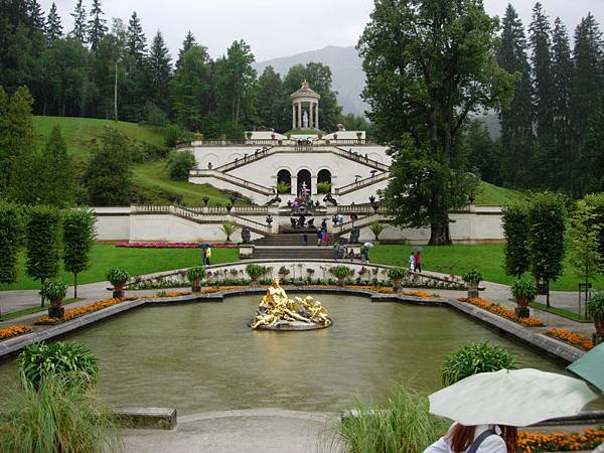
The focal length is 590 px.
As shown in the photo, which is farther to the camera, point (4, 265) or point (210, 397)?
point (4, 265)

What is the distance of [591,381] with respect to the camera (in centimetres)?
424

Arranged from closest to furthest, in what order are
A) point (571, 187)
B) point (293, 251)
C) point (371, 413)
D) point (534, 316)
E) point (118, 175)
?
point (371, 413)
point (534, 316)
point (293, 251)
point (118, 175)
point (571, 187)

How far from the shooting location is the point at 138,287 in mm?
29484

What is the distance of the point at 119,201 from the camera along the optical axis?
2032 inches

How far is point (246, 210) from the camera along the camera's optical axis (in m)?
48.8

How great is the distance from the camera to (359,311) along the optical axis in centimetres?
2311

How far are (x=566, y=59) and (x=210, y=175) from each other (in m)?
51.3

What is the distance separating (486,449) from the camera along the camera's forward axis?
182 inches

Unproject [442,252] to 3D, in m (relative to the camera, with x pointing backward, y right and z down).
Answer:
(-39.41, 9.45, 1.73)

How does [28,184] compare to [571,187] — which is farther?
[571,187]

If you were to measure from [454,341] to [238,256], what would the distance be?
77.6 feet

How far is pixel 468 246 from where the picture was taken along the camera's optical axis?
42.6 m

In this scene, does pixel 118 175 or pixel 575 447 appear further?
pixel 118 175

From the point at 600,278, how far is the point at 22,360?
29.1 meters

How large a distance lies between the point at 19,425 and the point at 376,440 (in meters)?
4.35

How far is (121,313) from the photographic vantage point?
22.5 metres

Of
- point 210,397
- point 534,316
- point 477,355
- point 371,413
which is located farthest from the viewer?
point 534,316

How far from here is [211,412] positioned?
33.7ft

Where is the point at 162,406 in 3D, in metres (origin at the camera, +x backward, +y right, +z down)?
(-10.95, -2.60, 3.36)

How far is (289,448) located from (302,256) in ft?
102

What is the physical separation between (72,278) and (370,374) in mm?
24209

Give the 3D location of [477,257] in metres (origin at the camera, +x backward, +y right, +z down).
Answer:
(-37.62, 11.28, 1.97)
